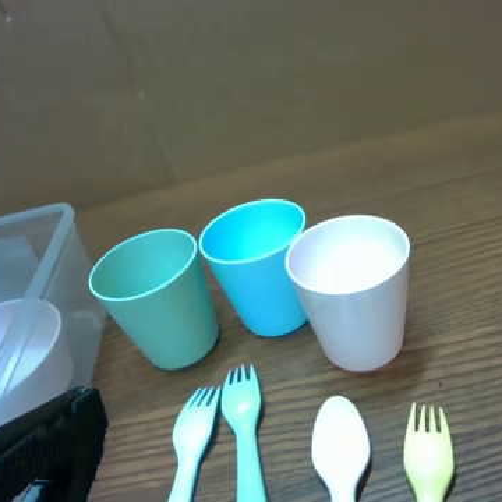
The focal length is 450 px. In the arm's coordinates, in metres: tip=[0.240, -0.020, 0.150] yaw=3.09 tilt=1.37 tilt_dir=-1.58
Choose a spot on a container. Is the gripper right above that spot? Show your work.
Container: pixel (2, 267)
Where the gripper would land: below the image
Gap right in the image ≈ -0.290 m
Gap up in the image ≈ 0.240 m
Image right, in the arm's axes = (cos(yaw), sin(yaw)) = (cos(3.09), sin(3.09)) = (-0.999, 0.052)
Image up, in the arm's axes = (-sin(yaw), cos(yaw)) = (-0.052, -0.999)
Move = gap right * image right + gap up * image up = -0.290 * (-0.999, 0.052) + 0.240 * (-0.052, -0.999) = (0.277, -0.255) m
Goal = tip + move = (0.240, -0.020) + (0.277, -0.255) = (0.517, -0.275) m
Distance to move = sqrt(0.277^2 + (-0.255)^2) = 0.377 m
Lined up (within 0.02 m)? 0.377 >= 0.02, so no
